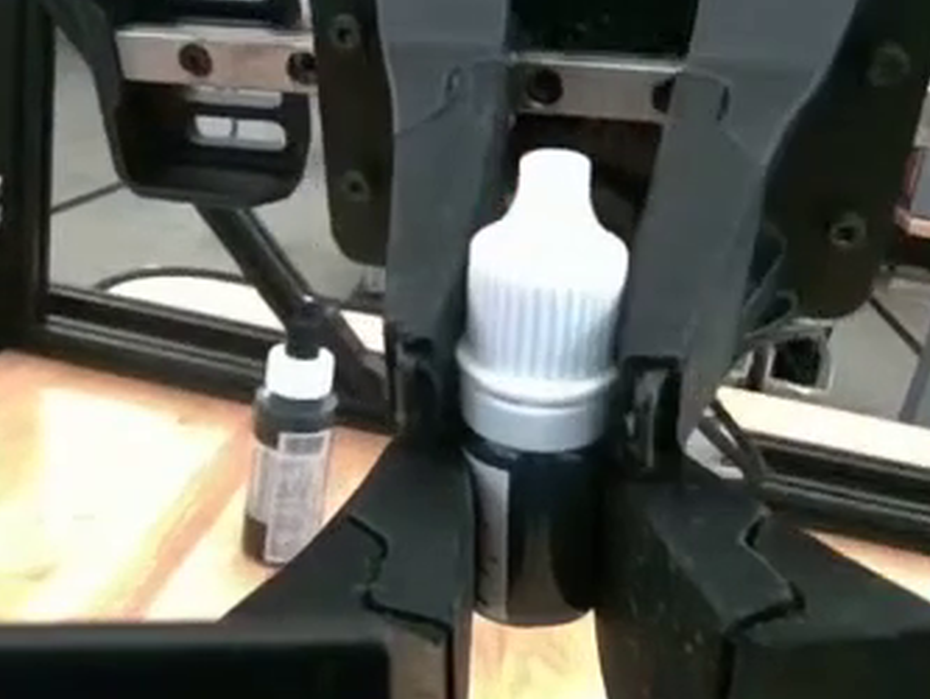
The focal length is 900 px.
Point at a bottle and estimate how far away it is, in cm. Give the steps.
Pixel: (297, 398)
Edge pixels: (255, 429), (330, 437)
Apparent size = √((330 - 255)² + (437 - 429)²) = 75 px
Real size ≈ 3.1 cm
Depth = focal length · real size / apparent size = 900 · 3.1 / 75 = 37.2 cm
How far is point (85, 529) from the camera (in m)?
0.398
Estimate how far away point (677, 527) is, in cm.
7.2
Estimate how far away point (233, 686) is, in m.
0.035
